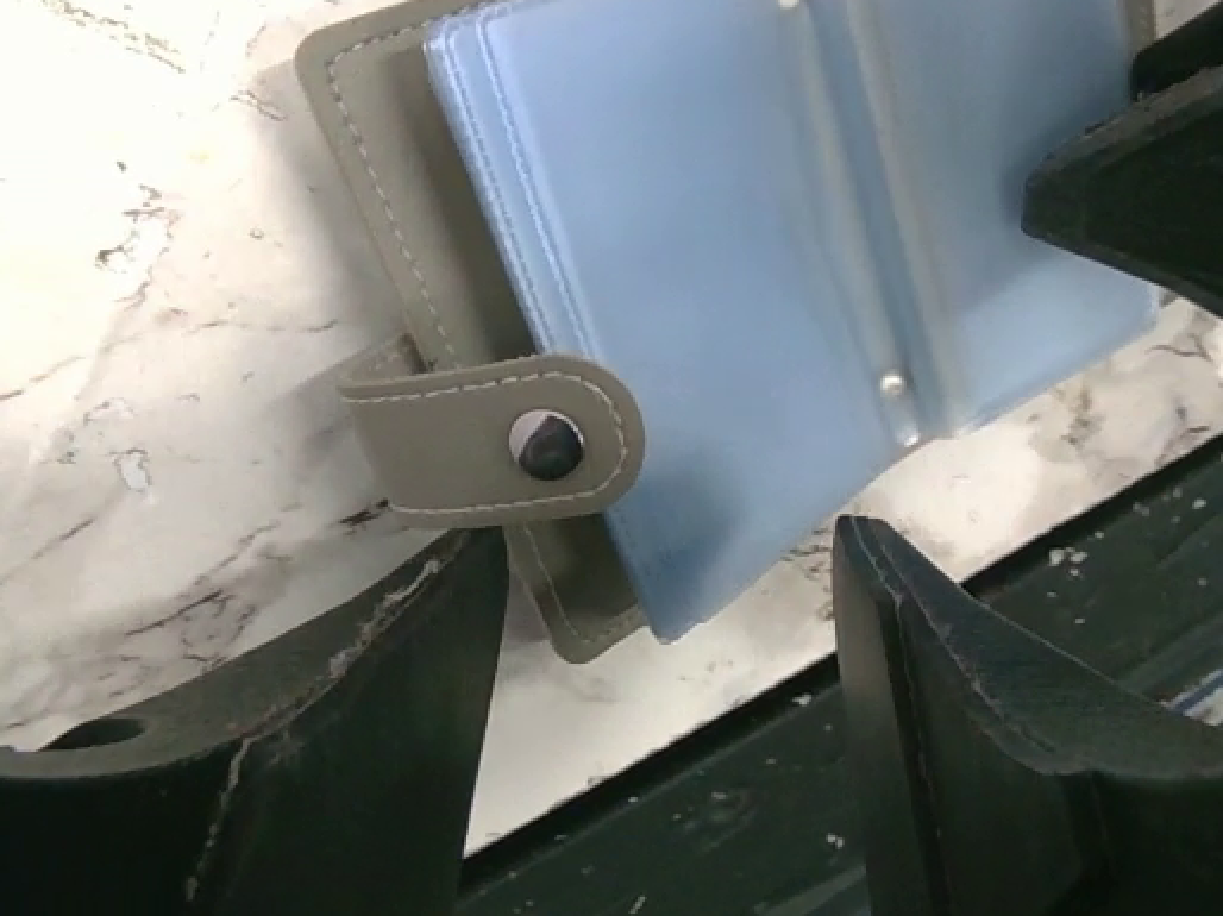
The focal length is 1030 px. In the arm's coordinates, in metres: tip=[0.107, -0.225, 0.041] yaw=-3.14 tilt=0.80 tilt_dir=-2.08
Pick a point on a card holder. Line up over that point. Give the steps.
Card holder: pixel (760, 110)
Going straight down, the gripper lands at: (650, 524)
Gap right in the image ≈ 0.023 m
Gap up in the image ≈ 0.062 m
Image right, in the arm's axes = (cos(yaw), sin(yaw)) = (cos(-3.14), sin(-3.14)) = (-1.000, -0.002)
Image up, in the arm's axes = (-sin(yaw), cos(yaw)) = (0.002, -1.000)
Move = gap right · image right + gap up · image up = 0.023 · (-1.000, -0.002) + 0.062 · (0.002, -1.000) = (-0.023, -0.062) m
New position = tip + move = (0.107, -0.225) + (-0.023, -0.062) = (0.084, -0.287) m
Distance to move = √((-0.023)² + (-0.062)²) = 0.066 m
Already lined up (within 0.02 m)? 0.066 ≥ 0.02, so no
